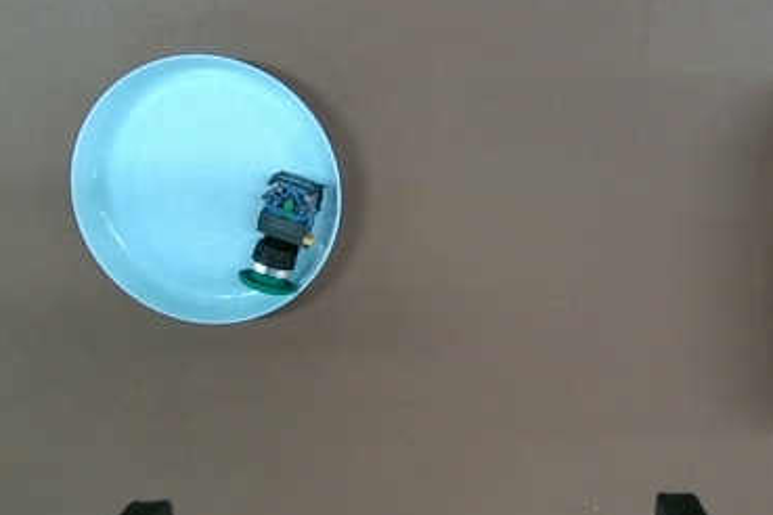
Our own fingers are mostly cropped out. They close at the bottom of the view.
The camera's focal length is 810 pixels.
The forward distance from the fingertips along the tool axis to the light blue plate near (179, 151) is 40 centimeters.
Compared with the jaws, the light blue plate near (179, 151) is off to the left.
